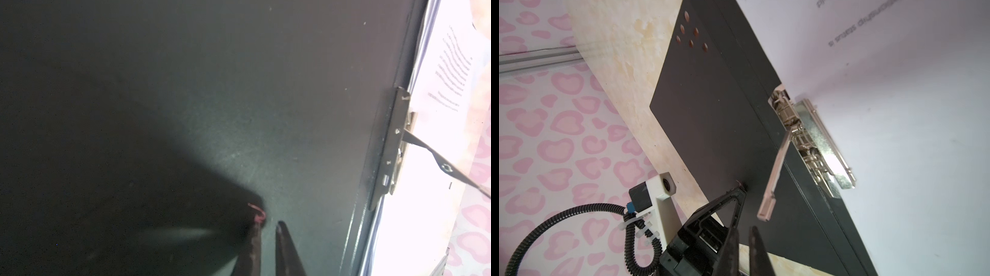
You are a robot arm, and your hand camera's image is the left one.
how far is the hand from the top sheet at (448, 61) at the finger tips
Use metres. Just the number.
0.241
